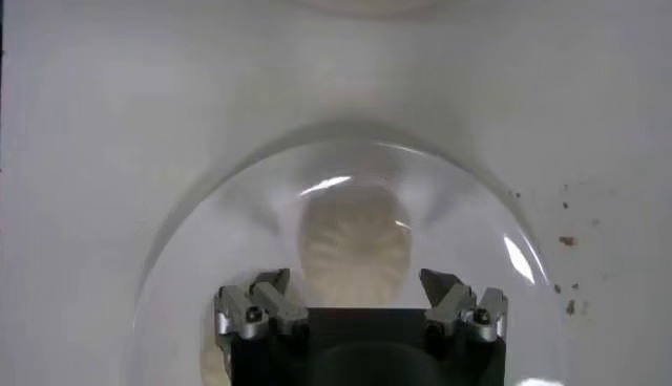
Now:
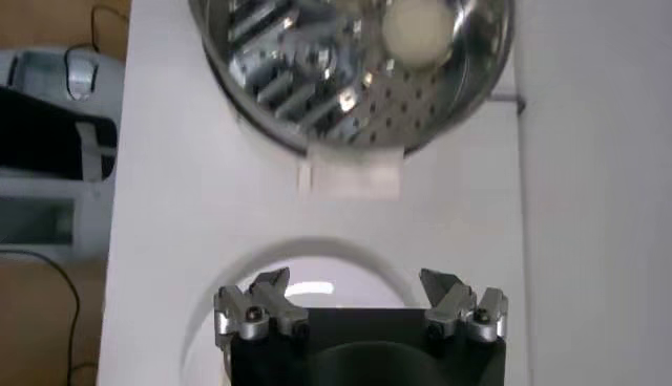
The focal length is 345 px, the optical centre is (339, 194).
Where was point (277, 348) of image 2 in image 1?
on the gripper
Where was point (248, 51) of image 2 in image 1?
out of view
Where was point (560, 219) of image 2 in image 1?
out of view
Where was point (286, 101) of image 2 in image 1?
out of view
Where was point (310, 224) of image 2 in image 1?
[340, 98]
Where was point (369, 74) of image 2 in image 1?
out of view
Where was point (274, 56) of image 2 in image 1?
out of view
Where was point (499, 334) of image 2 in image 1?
on the gripper
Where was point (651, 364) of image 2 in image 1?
out of view
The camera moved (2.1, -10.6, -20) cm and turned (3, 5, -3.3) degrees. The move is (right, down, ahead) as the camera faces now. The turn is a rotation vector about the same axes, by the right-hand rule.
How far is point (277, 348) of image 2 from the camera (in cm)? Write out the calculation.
In image 1: it moves with the camera, so can't triangulate
Estimated depth ≈ 13.5 cm
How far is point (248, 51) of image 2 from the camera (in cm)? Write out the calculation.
In image 1: out of view, so can't triangulate
Estimated depth ≈ 34.2 cm
